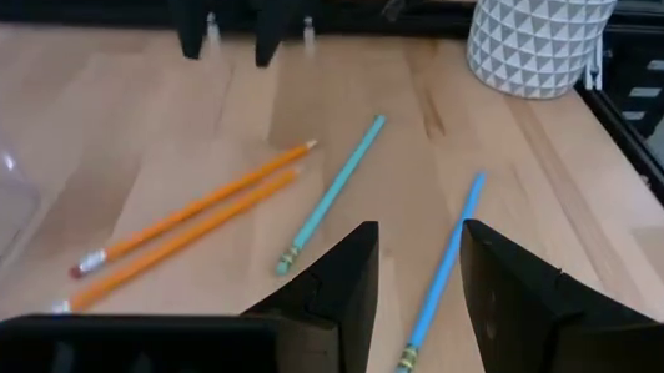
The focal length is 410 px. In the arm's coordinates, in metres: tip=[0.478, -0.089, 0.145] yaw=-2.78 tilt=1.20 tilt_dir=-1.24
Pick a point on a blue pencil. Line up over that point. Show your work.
Blue pencil: pixel (405, 366)
Where the gripper would land: below the picture
Offset right in the picture ≈ 0.012 m
Offset up in the picture ≈ 0.024 m
Picture right, in the arm's axes = (cos(yaw), sin(yaw)) = (cos(-2.78), sin(-2.78)) = (-0.935, -0.354)
Picture up, in the arm's axes = (-sin(yaw), cos(yaw)) = (0.354, -0.935)
Move = offset right × picture right + offset up × picture up = 0.012 × (-0.935, -0.354) + 0.024 × (0.354, -0.935) = (-0.003, -0.027) m
Goal = tip + move = (0.478, -0.089) + (-0.003, -0.027) = (0.475, -0.116) m
Length of the move = √((-0.003)² + (-0.027)²) = 0.027 m
Lined up already (within 0.02 m)? 0.027 ≥ 0.02, so no
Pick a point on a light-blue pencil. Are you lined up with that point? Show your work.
Light-blue pencil: pixel (302, 236)
Where the gripper would land: below the picture
Offset right in the picture ≈ -0.055 m
Offset up in the picture ≈ 0.105 m
Picture right, in the arm's axes = (cos(yaw), sin(yaw)) = (cos(-2.78), sin(-2.78)) = (-0.935, -0.354)
Picture up, in the arm's axes = (-sin(yaw), cos(yaw)) = (0.354, -0.935)
Move = offset right × picture right + offset up × picture up = -0.055 × (-0.935, -0.354) + 0.105 × (0.354, -0.935) = (0.089, -0.079) m
Goal = tip + move = (0.478, -0.089) + (0.089, -0.079) = (0.567, -0.168) m
Length of the move = √(0.089² + (-0.079)²) = 0.119 m
Lined up (within 0.02 m)? 0.119 ≥ 0.02, so no
